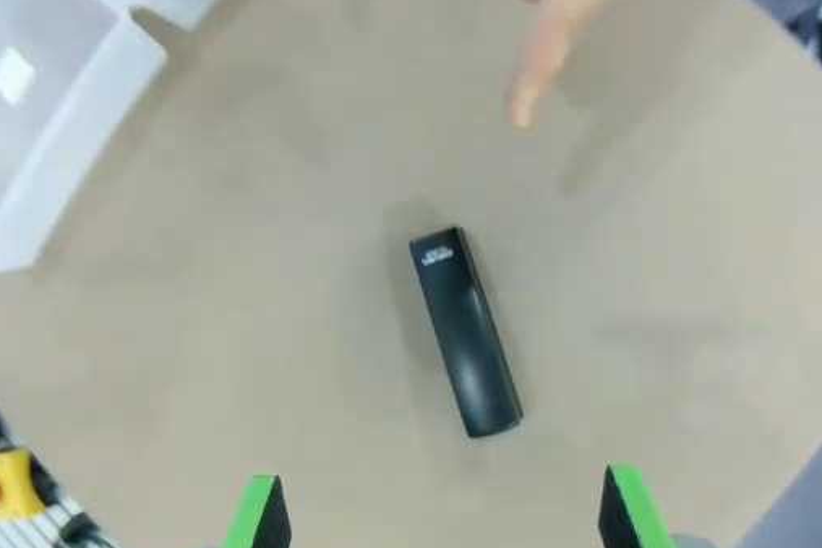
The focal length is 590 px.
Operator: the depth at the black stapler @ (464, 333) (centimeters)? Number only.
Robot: 29.9
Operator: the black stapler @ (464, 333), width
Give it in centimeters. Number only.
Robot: 3.1
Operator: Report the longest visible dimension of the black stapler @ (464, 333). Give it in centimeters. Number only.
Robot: 10.8
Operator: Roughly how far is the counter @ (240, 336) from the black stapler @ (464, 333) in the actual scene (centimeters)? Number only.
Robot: 15.2
